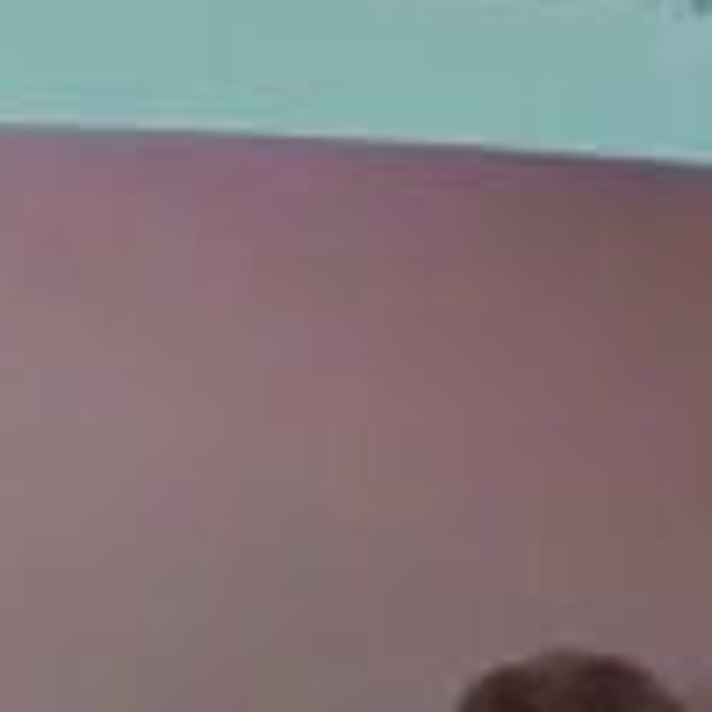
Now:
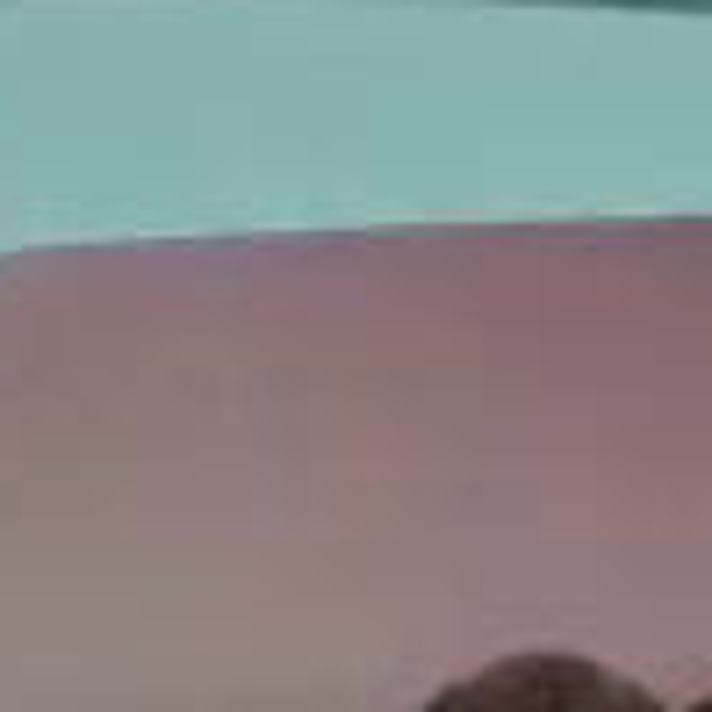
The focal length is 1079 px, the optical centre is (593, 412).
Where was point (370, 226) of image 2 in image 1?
[86, 131]
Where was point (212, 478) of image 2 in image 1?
out of view
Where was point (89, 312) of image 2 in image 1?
out of view
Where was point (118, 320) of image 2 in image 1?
out of view
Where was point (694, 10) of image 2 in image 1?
out of view
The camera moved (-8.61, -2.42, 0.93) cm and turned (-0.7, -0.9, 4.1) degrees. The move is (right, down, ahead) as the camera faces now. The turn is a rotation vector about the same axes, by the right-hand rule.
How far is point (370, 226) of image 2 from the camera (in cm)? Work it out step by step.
In image 1: (86, 131)
Lens distortion: too large to triangulate
Estimated depth ~ 27.8 cm
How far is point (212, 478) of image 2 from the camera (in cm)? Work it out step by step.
In image 1: out of view, so can't triangulate
Estimated depth ~ 19.8 cm
